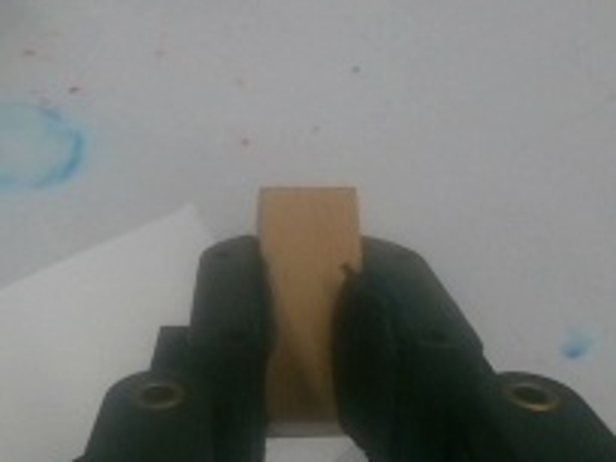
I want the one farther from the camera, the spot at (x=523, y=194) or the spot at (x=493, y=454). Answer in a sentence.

The spot at (x=523, y=194) is farther.

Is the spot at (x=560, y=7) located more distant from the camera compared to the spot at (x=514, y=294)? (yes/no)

yes

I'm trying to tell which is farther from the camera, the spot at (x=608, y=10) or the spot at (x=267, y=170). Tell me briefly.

The spot at (x=608, y=10), by depth.

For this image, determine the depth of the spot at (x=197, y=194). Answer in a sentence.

It's 23.6 cm away.

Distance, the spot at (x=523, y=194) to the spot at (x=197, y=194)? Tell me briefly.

roughly 12.5 cm

